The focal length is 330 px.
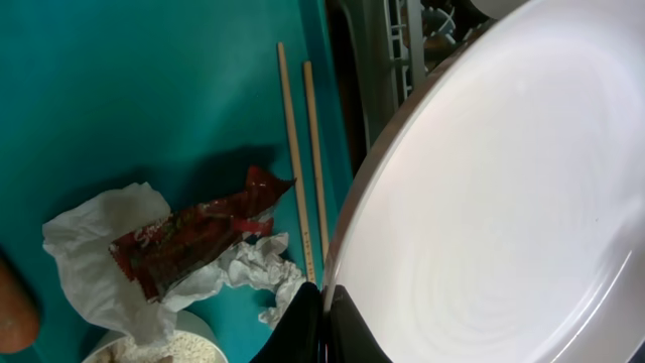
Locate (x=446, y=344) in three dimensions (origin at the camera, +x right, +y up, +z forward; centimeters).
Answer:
(4.9, -6.5, 13.0)

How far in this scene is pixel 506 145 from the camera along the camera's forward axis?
10.8cm

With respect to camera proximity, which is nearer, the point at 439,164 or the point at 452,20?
the point at 439,164

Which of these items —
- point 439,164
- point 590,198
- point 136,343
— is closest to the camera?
point 439,164

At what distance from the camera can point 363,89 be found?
0.259 meters

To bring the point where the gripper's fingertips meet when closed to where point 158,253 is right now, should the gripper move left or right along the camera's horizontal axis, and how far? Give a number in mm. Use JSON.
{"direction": "left", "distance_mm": 116}

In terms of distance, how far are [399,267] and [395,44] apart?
174mm

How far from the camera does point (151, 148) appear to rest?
25.0 centimetres

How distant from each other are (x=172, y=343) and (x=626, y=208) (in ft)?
1.070

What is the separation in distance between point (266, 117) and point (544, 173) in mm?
206

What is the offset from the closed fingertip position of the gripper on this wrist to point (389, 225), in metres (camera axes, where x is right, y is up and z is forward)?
(0.021, 0.021, 0.003)

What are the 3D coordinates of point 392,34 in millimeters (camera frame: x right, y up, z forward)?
(48, 102, 226)

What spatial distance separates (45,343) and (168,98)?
0.718ft

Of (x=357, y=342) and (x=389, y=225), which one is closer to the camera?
(x=357, y=342)

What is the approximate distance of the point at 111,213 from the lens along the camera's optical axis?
9.39 inches

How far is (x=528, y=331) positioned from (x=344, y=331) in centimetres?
13.5

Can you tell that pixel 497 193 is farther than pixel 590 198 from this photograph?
No

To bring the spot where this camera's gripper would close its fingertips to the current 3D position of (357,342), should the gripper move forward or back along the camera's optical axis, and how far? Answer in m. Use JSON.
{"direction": "back", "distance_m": 0.034}

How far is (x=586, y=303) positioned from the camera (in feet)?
0.526

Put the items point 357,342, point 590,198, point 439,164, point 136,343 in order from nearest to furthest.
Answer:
point 357,342 < point 439,164 < point 590,198 < point 136,343

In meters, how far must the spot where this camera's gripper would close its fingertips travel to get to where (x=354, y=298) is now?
0.013

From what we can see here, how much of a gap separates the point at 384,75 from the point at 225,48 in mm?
122

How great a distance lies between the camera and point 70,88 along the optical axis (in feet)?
0.729

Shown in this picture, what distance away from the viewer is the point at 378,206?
9.4 centimetres

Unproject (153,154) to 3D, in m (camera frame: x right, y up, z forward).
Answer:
(-0.131, 0.021, 0.251)

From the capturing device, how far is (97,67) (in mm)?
225

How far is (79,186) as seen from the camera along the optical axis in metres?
0.239
